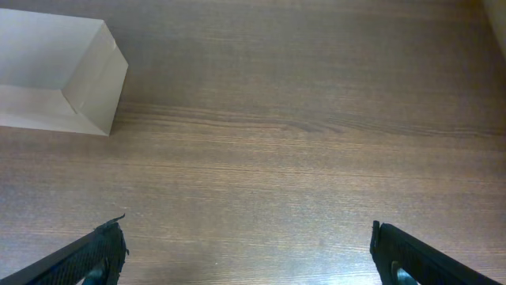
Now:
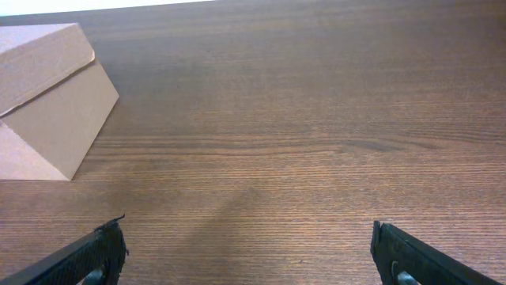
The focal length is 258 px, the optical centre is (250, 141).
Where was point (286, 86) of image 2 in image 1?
[257, 71]
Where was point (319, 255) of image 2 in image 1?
[261, 189]
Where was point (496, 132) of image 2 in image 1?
[376, 124]
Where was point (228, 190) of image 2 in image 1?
[214, 150]
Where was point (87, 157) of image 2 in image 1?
[116, 119]
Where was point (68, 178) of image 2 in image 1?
[107, 134]
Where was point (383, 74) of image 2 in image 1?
[327, 69]
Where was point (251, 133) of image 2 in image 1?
[229, 110]
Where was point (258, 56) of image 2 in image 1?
[239, 36]
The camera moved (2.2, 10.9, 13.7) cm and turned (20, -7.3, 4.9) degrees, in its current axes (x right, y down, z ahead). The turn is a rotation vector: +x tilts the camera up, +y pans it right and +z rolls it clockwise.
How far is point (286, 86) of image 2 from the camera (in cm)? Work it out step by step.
Same point in image 1: (257, 71)
Lens distortion: small
Corrected for the turn = (257, 71) rotated by (-20, 7.3, -4.9) degrees = (288, 161)
Parallax in y = 161 - 86 = 75 px
Pixels from centre = 161 - 141 = 20 px
Depth = (focal length × move down - pixels from centre × move ahead) / parallax = (258 × 10.9 - 20 × 13.7) / 75 = (2812.2 - 274) / 75 = 2538.2 / 75 = 33.8 cm
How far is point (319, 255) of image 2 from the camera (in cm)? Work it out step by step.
Same point in image 1: (261, 189)
Lens distortion: small
Corrected for the turn = (261, 189) rotated by (-20, 7.3, -4.9) degrees = (308, 292)
Parallax in y = 292 - 255 = 37 px
Pixels from centre = 292 - 141 = 151 px
Depth = (focal length × move down - pixels from centre × move ahead) / parallax = (258 × 10.9 - 151 × 13.7) / 37 = (2812.2 - 2068.7) / 37 = 743.5 / 37 = 20.1 cm
